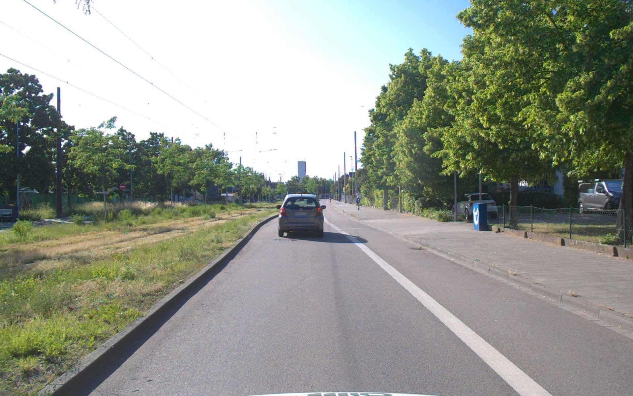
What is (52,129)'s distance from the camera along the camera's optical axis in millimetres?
48683

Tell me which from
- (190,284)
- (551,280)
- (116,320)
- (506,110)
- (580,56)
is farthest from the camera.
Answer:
(506,110)

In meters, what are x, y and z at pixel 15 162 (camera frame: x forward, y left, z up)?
(44.04, 25.35, 2.54)

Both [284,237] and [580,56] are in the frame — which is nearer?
[580,56]

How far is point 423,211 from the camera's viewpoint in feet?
114

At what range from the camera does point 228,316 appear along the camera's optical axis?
6.65 m

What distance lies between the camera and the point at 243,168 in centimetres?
7799

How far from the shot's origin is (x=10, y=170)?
4374 cm

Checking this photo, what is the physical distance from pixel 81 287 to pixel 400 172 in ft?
83.2

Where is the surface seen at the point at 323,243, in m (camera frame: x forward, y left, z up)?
(16.91, -0.06, -1.47)

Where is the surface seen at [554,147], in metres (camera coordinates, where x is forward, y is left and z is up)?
(12.87, -5.61, 1.08)

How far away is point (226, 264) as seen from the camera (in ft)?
37.9

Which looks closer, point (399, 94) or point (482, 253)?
point (482, 253)

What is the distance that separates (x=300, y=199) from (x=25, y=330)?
13515mm

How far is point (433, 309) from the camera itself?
7123 millimetres

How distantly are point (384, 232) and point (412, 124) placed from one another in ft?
31.1

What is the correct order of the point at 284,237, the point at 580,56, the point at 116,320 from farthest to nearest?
the point at 284,237 → the point at 580,56 → the point at 116,320

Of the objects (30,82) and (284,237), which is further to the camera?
(30,82)

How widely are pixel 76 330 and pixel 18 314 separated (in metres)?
0.95

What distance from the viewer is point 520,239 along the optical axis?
16.0 m

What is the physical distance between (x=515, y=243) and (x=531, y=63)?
4.89m

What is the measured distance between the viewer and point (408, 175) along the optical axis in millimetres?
31121

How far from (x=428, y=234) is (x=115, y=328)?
1484 centimetres
